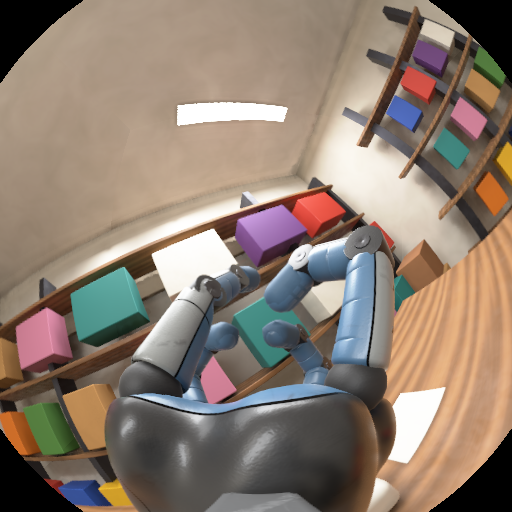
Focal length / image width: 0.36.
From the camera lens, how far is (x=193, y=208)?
1765 mm

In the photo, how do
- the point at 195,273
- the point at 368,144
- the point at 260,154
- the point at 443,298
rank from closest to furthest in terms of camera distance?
1. the point at 443,298
2. the point at 195,273
3. the point at 368,144
4. the point at 260,154

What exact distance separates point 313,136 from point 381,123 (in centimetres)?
95.2

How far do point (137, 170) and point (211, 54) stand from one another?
109.5 cm

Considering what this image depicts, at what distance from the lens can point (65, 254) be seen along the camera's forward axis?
3.749 ft

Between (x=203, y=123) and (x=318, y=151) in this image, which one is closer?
(x=203, y=123)

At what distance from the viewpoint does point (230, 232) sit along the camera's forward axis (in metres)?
1.486

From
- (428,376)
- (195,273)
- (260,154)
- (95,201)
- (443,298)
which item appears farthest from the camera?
(260,154)

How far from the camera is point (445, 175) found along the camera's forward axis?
0.959m

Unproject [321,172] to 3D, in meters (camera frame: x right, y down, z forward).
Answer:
(0.873, -1.112, 2.202)

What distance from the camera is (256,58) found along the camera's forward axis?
0.900 meters

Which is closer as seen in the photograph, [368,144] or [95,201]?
[95,201]

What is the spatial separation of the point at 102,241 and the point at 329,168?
8.820 feet

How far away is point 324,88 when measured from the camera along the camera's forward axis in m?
1.442

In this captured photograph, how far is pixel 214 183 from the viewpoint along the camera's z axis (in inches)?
73.39

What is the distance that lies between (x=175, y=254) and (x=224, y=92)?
1334 millimetres

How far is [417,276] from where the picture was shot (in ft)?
3.842

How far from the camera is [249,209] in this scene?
1395mm

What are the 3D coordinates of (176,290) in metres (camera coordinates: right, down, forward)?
(-0.403, 0.175, 0.872)

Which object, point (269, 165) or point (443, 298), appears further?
point (269, 165)

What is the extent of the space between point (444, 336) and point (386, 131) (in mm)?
1699

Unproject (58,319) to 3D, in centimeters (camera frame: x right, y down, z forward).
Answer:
(-126.4, 40.6, 65.0)

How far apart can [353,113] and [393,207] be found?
107.6 cm
